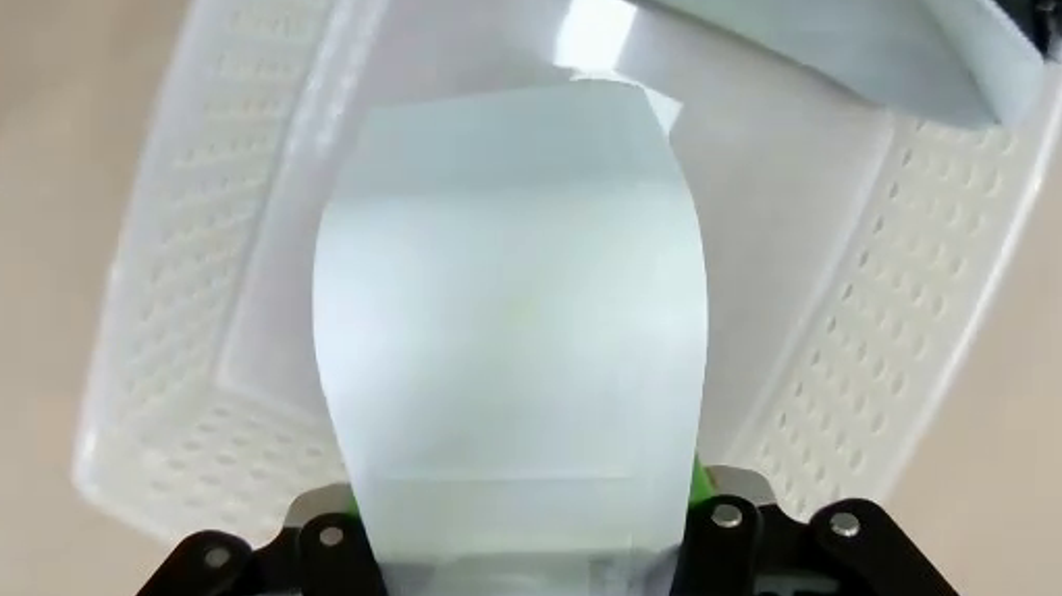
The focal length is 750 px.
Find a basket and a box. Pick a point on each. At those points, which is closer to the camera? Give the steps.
Basket: at (200, 221), depth ≈ 21.1 cm
Box: at (510, 343), depth ≈ 8.8 cm
Comparison: 8.8 < 21.1
Closer to the camera: box
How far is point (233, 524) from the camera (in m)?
0.197
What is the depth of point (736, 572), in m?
0.088
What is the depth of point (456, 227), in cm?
8.9
